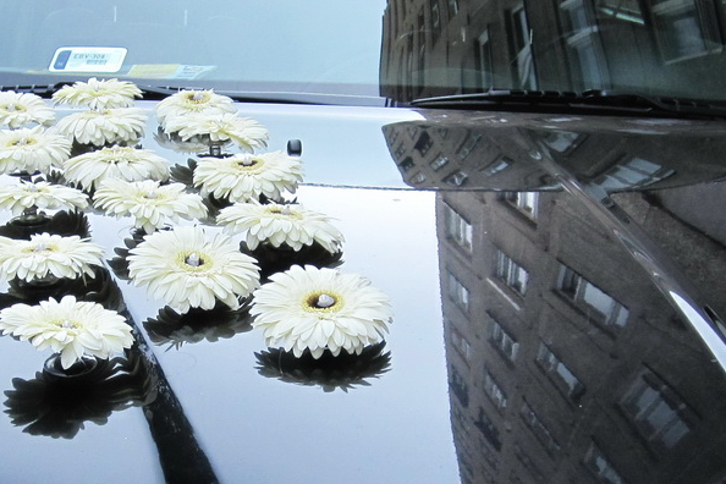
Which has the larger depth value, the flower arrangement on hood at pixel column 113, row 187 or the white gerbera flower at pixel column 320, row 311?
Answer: flower arrangement on hood
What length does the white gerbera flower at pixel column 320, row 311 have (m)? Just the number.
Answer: 0.120
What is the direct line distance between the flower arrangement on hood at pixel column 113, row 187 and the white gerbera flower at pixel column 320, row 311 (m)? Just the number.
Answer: 0.364
